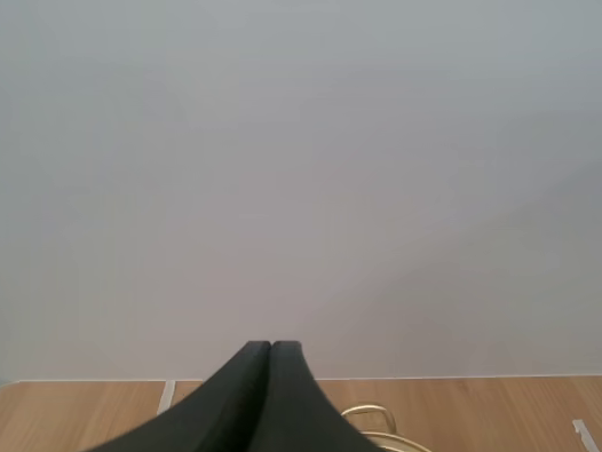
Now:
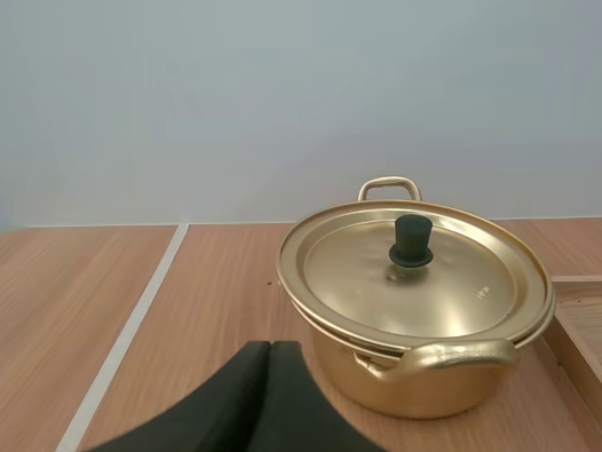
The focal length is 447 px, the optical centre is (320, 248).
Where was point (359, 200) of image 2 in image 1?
hidden
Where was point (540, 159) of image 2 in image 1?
[513, 335]
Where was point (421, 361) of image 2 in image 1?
out of view
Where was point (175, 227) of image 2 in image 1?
[163, 384]
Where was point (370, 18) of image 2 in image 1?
[351, 234]
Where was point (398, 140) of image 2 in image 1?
[378, 321]
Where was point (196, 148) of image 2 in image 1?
[181, 324]
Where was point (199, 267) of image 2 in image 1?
hidden
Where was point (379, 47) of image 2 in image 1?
[360, 255]
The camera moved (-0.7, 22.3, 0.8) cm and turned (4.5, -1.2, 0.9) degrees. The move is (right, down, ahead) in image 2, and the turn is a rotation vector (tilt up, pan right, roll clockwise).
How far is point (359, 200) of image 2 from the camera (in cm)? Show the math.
In image 1: hidden, so can't triangulate
Estimated depth ≈ 36.3 cm
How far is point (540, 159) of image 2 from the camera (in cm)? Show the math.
In image 1: (513, 335)
Lens distortion: small
Without the rotation = (513, 335) rotated by (-4.5, 1.2, -0.9) degrees = (530, 370)
Shift in y = 370 − 159 = 211 px
Pixels from centre = 370 − 248 = 122 px
Depth = (focal length × move down − pixels from centre × move ahead) ÷ shift = (447 × 22.3 − 122 × 0.8) ÷ 211 = (9968.1 − 97.6) ÷ 211 = 9870.5 ÷ 211 = 46.8 cm
